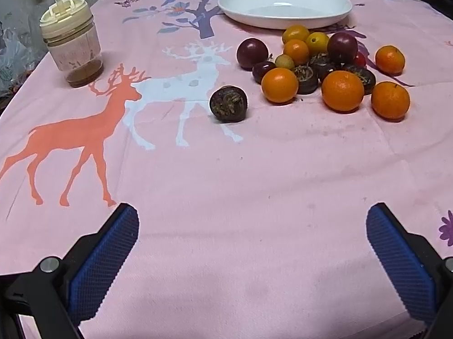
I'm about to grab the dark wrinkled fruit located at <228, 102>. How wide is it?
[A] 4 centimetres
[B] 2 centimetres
A
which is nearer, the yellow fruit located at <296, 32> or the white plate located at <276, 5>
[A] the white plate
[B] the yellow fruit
B
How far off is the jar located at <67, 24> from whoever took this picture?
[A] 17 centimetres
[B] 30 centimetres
B
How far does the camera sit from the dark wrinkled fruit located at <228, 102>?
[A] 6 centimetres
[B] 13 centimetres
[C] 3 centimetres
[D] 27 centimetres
D
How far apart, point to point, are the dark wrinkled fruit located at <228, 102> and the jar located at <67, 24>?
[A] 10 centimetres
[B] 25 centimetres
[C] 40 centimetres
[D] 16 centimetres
B
